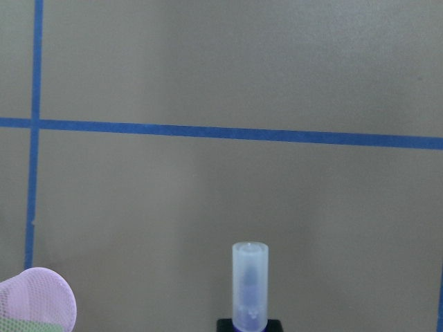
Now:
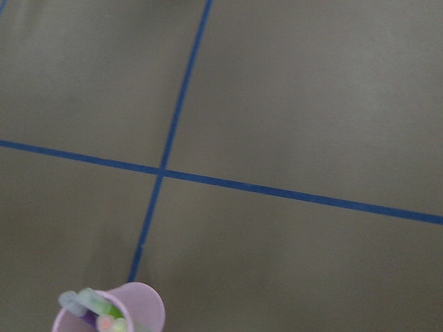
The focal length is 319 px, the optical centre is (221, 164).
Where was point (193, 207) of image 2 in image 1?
[85, 164]
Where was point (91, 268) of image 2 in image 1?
out of view
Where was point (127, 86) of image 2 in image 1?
out of view
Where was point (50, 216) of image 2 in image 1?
out of view
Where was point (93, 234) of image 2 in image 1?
out of view
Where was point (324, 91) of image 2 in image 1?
out of view
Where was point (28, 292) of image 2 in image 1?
out of view
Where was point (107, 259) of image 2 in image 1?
out of view
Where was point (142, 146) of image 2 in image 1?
[5, 91]
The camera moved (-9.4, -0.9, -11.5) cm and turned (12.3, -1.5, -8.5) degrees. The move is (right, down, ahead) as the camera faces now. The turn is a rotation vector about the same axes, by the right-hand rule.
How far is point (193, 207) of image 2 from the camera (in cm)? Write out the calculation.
Match in image 1: (85, 164)
Lens distortion: small
Without the rotation = (85, 164) rotated by (-12.3, 1.5, 8.5) degrees = (89, 213)
Disparity in x = 89 - 193 = -104 px
Pixels from centre = 89 - 221 = -132 px
Depth = (focal length * move right - pixels from centre * move ahead) / disparity = (319 * (-9.4) - (-132) * (-11.5)) / (-104) = (-2998.6 - 1518) / (-104) = -4516.6 / (-104) = 43.4 cm
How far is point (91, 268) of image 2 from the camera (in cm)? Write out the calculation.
Match in image 1: out of view, so can't triangulate
Estimated depth ~ 44.7 cm
